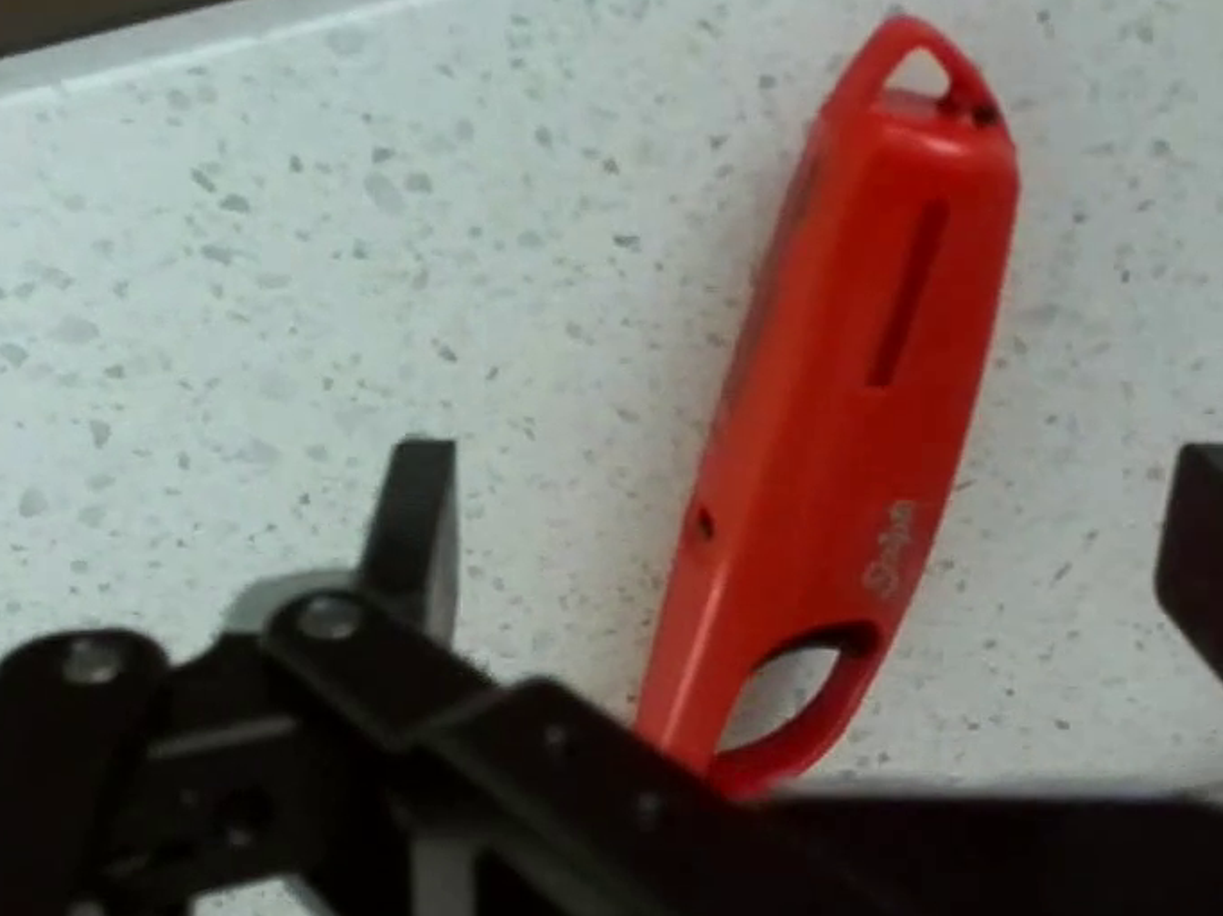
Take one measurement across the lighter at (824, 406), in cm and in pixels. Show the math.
Real span: about 3.9 cm
Edge pixels: (726, 375), (964, 450)
Span in pixels = sqrt((964 - 726)^2 + (450 - 375)^2) = 250 px
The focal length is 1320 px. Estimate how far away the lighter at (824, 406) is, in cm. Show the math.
Depth = focal length * real span / span in pixels = 1320 * 3.9 / 250 = 20.6 cm
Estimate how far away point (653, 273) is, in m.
0.215
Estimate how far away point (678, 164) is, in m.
0.207
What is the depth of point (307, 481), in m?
0.223
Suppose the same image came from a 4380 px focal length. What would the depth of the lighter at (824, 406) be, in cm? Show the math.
Depth = focal length * real span / span in pixels = 4380 * 3.9 / 250 = 68.3 cm
